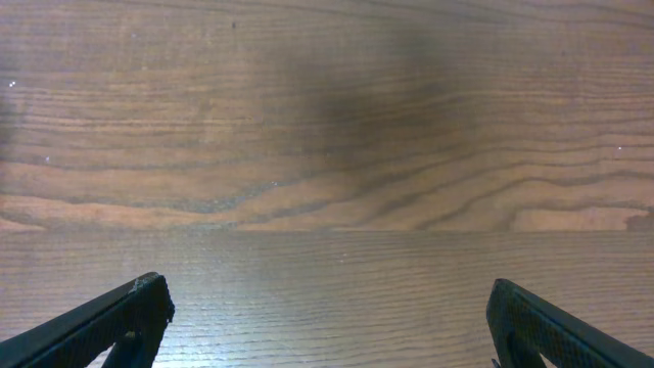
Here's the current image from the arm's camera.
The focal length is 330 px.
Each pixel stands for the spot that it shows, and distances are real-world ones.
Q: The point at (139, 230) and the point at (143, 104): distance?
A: 102 mm
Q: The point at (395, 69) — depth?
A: 293 mm
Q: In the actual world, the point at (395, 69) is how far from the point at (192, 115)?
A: 179 mm
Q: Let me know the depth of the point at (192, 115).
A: 272 mm
